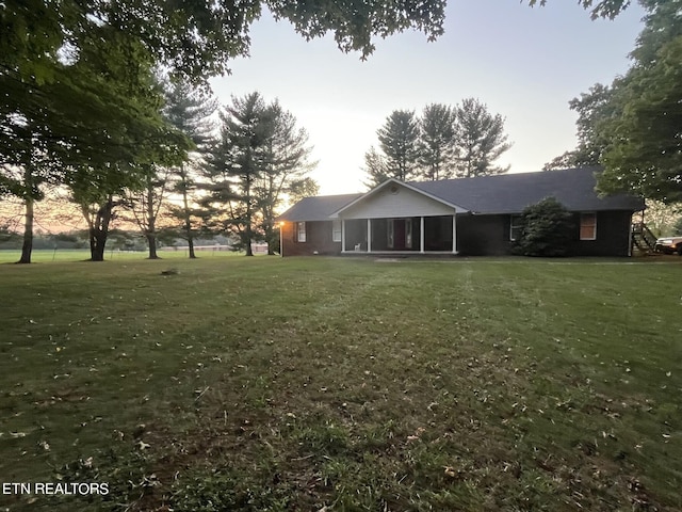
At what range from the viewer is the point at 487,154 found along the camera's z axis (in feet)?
135

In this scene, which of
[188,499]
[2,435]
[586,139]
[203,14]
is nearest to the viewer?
[188,499]

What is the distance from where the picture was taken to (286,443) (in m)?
2.69

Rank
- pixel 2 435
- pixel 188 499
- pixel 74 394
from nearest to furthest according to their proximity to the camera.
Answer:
pixel 188 499 → pixel 2 435 → pixel 74 394

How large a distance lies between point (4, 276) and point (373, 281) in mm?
11924

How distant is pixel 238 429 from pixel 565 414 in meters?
2.84

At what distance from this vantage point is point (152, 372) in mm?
3922

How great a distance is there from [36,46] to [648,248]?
28188 millimetres

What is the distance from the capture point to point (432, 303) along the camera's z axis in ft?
25.1

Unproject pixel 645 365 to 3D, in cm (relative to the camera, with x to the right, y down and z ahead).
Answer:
(367, 132, 441)

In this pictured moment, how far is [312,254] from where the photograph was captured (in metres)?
25.0

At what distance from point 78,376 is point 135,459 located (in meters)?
1.89

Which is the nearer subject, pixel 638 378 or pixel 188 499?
pixel 188 499

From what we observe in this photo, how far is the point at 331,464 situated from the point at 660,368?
426 cm

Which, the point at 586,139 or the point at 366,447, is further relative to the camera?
the point at 586,139

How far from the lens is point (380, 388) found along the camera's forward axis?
3684mm

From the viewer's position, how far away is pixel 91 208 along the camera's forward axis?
23.6 m

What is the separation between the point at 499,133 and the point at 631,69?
21.4 meters

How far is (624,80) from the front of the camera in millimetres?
19828

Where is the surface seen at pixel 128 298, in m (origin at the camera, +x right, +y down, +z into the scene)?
(-4.66, 0.92, 8.02)

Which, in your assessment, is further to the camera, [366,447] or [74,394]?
[74,394]

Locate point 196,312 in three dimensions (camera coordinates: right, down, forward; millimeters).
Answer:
(-2666, 1033, 6750)

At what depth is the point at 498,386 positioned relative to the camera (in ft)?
12.3
